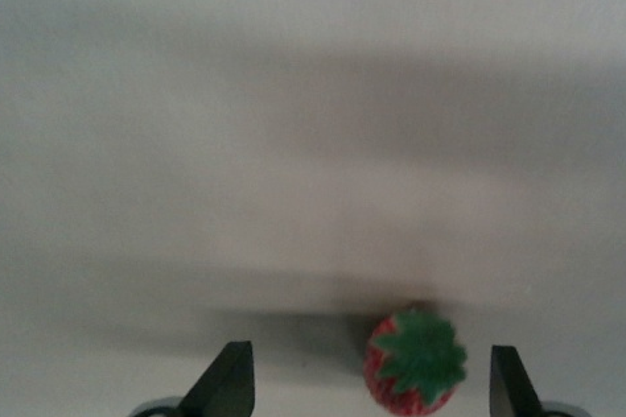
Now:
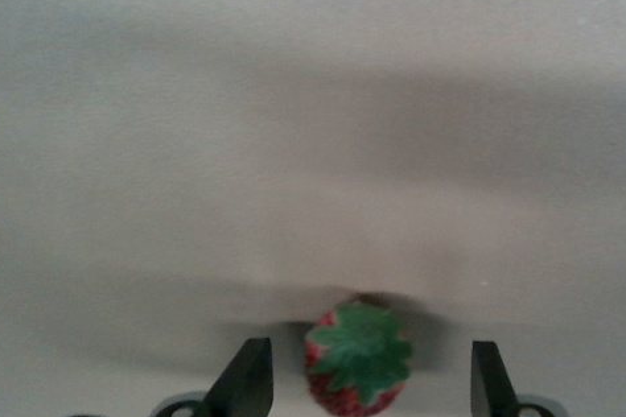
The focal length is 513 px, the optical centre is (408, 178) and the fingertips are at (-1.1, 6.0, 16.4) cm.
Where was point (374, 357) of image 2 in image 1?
[436, 362]
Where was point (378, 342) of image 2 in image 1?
[439, 348]
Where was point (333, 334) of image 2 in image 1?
[397, 341]
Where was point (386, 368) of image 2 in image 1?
[448, 372]
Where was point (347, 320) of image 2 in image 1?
[410, 328]
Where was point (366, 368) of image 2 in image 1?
[430, 372]
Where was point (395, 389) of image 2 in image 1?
[452, 390]
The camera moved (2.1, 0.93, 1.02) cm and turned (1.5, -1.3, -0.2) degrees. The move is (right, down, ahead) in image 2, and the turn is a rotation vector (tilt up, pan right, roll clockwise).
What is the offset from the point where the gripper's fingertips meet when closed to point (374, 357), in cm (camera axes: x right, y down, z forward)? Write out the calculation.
Same point in image 1: (436, 362)
Lens distortion: small
Corrected for the turn = (436, 362) rotated by (-1.5, 1.3, 0.2) degrees = (447, 378)
Shift in x = 447 - 374 = 73 px
Pixels from centre = 447 - 408 = 39 px
Depth = (focal length * move right - pixels from centre * move ahead) / shift = (513 * 2.1 - 39 * 1.02) / 73 = (1077.3 - 39.78) / 73 = 1037.52 / 73 = 14.2 cm
Right of the camera = (x - centre x) * depth / focal length = (374 - 408) * 14.2 / 513 = -0.9 cm
Down from the camera = (y - centre y) * depth / focal length = (357 - 178) * 14.2 / 513 = 5.0 cm
From the fingertips = (right, down, depth) - fingertips = (-0.9, 5.0, 14.2) - (-1.1, 6.0, 16.4) = (0.2, -1.0, -2.2) cm
Is that point where the fingertips would close? maybe
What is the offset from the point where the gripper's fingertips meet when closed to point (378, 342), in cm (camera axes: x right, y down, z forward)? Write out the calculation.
Same point in image 1: (439, 348)
Lens distortion: small
Corrected for the turn = (439, 348) rotated by (-1.5, 1.3, 0.2) degrees = (450, 363)
Shift in x = 450 - 378 = 72 px
Pixels from centre = 450 - 408 = 42 px
Depth = (focal length * move right - pixels from centre * move ahead) / shift = (513 * 2.1 - 42 * 1.02) / 72 = (1077.3 - 42.84) / 72 = 1034.46 / 72 = 14.4 cm
Right of the camera = (x - centre x) * depth / focal length = (378 - 408) * 14.4 / 513 = -0.8 cm
Down from the camera = (y - centre y) * depth / focal length = (342 - 178) * 14.4 / 513 = 4.6 cm
From the fingertips = (right, down, depth) - fingertips = (-0.8, 4.6, 14.4) - (-1.1, 6.0, 16.4) = (0.3, -1.4, -2.0) cm
Is that point where the fingertips would close? maybe
